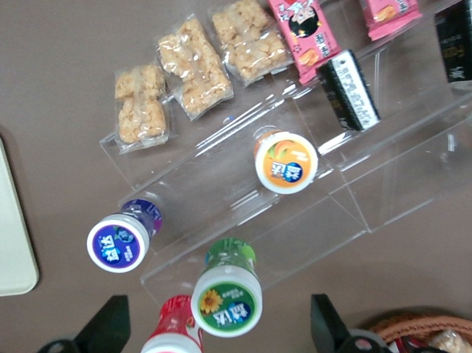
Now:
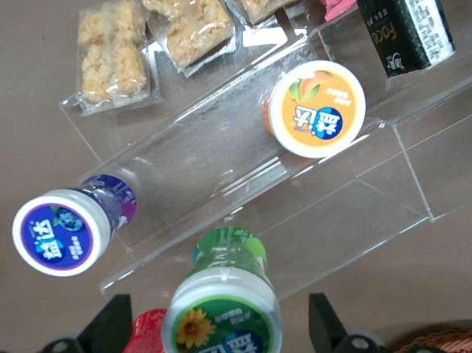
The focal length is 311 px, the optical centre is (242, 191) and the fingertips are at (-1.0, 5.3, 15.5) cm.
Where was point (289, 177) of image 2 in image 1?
[269, 205]
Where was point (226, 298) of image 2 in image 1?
[229, 283]
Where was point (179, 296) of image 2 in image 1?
[200, 283]
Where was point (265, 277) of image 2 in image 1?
[253, 271]
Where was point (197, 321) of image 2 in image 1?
[212, 296]
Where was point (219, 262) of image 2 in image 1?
[224, 262]
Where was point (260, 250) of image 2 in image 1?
[251, 254]
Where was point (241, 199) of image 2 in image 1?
[238, 218]
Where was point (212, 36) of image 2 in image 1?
[216, 95]
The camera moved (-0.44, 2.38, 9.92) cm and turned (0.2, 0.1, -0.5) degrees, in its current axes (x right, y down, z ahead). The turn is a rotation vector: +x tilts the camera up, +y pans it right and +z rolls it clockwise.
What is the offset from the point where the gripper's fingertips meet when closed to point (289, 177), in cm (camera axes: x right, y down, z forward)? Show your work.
Match in image 1: (269, 205)
Lens distortion: small
Corrected for the turn = (269, 205) rotated by (-0.2, -0.1, 0.5) degrees = (268, 206)
Parallax in y = 206 - 177 = 29 px
Pixels from centre = 206 - 191 = 15 px
Depth = (focal length · move down - pixels from centre · move ahead) / parallax = (311 · 2.38 - 15 · 9.92) / 29 = (740.18 - 148.8) / 29 = 591.38 / 29 = 20.4 cm
Right of the camera = (x - centre x) · depth / focal length = (289 - 242) · 20.4 / 311 = 3.1 cm
Down from the camera = (y - centre y) · depth / focal length = (177 - 191) · 20.4 / 311 = -0.9 cm
From the fingertips = (right, down, depth) - fingertips = (3.1, -0.9, 20.4) - (-1.0, 5.3, 15.5) = (4.1, -6.2, 4.9) cm
Between the fingers? no
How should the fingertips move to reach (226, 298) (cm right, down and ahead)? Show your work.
Match in image 1: (229, 283)
Lens distortion: small
Corrected for the turn = (229, 283) rotated by (-0.2, -0.1, 0.5) degrees = (228, 284)
Parallax in y = 284 - 298 = -14 px
Pixels from centre = 284 - 191 = 93 px
Depth = (focal length · move down - pixels from centre · move ahead) / parallax = (311 · 2.38 - 93 · 9.92) / (-14) = (740.18 - 922.56) / (-14) = -182.38 / (-14) = 13.0 cm
Right of the camera = (x - centre x) · depth / focal length = (226 - 242) · 13.0 / 311 = -0.7 cm
Down from the camera = (y - centre y) · depth / focal length = (298 - 191) · 13.0 / 311 = 4.5 cm
From the fingertips = (right, down, depth) - fingertips = (-0.7, 4.5, 13.0) - (-1.0, 5.3, 15.5) = (0.3, -0.8, -2.5) cm
Between the fingers? maybe
